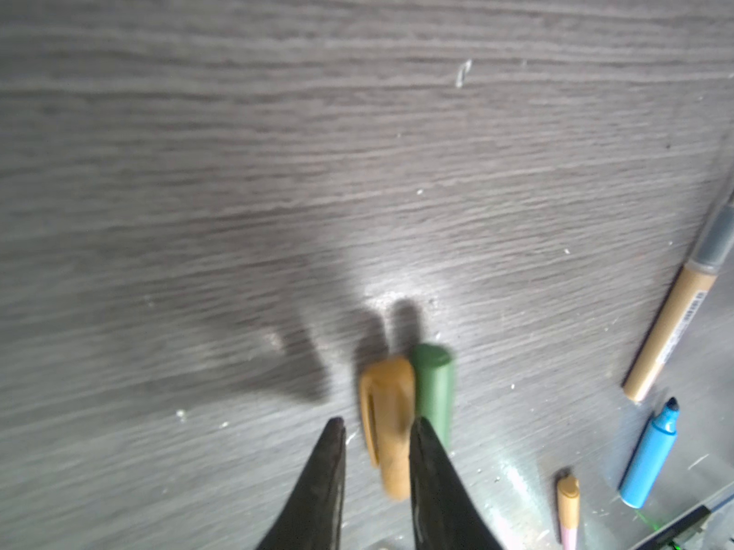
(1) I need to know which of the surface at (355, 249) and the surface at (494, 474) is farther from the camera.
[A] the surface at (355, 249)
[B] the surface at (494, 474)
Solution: B
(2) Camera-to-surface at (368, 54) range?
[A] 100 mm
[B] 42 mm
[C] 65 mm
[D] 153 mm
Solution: C
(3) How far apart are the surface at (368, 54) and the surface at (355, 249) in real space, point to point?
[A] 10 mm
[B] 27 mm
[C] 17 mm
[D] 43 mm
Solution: D
